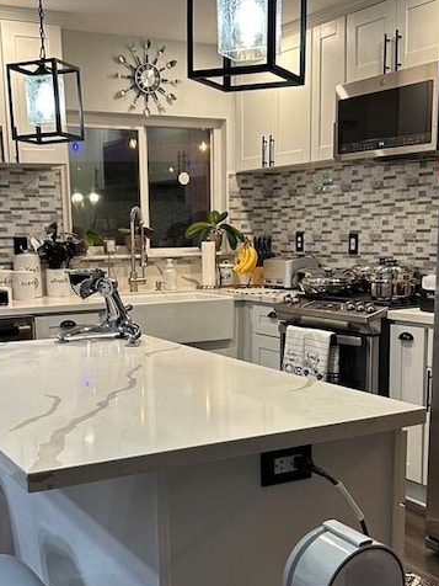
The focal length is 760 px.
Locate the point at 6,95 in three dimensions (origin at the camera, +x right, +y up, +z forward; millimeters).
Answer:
(-1202, 1103, 4412)

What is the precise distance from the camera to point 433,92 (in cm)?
385

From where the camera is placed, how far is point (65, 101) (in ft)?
8.85

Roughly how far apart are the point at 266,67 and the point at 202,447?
0.78 metres

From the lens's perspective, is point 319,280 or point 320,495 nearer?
point 320,495

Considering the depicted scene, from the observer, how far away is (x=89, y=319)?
447 centimetres

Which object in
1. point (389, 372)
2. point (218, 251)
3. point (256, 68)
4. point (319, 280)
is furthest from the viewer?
point (218, 251)

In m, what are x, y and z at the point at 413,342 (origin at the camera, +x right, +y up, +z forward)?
(0.92, -0.24, 3.64)

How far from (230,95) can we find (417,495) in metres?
3.14

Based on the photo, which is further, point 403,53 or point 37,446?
point 403,53

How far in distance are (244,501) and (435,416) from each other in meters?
1.70

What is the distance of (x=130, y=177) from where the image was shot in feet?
17.3

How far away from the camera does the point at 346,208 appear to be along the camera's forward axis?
193 inches

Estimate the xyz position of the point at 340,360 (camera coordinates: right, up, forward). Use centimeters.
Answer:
(63, -36, 403)

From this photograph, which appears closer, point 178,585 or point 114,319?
point 178,585

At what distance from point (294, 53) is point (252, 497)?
3.79 meters

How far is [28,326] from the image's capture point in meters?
4.23

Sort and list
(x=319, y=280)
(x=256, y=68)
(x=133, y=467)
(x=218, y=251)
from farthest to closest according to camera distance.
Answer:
(x=218, y=251), (x=319, y=280), (x=256, y=68), (x=133, y=467)

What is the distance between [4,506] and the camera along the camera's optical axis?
8.41 feet

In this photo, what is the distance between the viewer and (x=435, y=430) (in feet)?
10.2

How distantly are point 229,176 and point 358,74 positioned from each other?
139 centimetres

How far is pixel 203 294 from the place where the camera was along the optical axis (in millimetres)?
4984

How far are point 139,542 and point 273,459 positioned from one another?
339 mm
